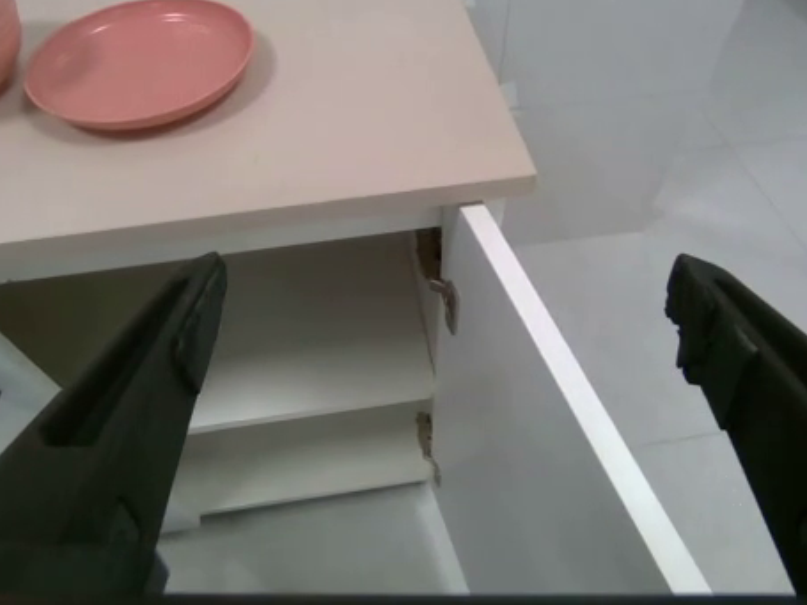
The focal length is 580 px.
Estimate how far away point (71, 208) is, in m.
0.355
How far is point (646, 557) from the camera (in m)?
0.263
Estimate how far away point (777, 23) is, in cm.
175.9
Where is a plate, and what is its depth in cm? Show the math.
Pixel: (139, 64)
Endpoints: (26, 83), (252, 45)
Size in the image = sqrt((252 - 26)^2 + (83 - 45)^2) = 229 px
Actual size ≈ 16.4 cm
Distance = focal length * actual size / size in the image = 580 * 16.4 / 229 = 41.5 cm
